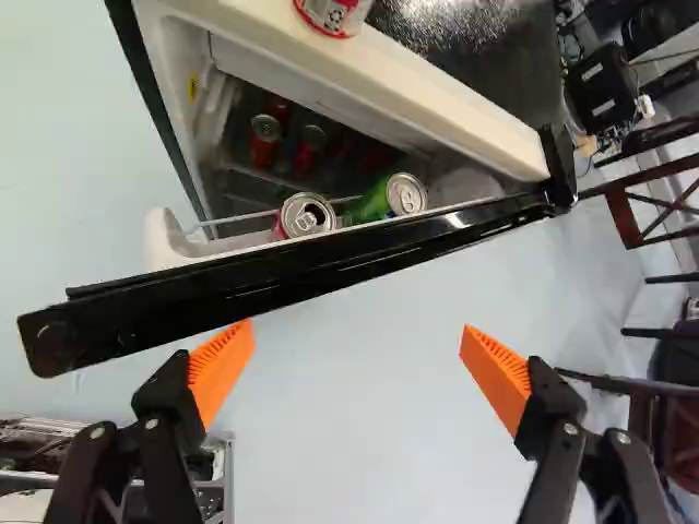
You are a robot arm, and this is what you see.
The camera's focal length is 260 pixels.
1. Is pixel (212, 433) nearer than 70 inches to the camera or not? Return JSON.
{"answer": true}
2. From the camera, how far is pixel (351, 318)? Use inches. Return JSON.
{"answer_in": 41.2}
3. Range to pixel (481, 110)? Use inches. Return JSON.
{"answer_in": 10.4}
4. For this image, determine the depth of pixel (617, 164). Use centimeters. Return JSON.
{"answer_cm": 226.9}
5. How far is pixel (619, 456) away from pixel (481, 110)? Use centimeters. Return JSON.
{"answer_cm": 29.2}
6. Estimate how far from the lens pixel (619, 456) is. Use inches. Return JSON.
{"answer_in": 3.6}
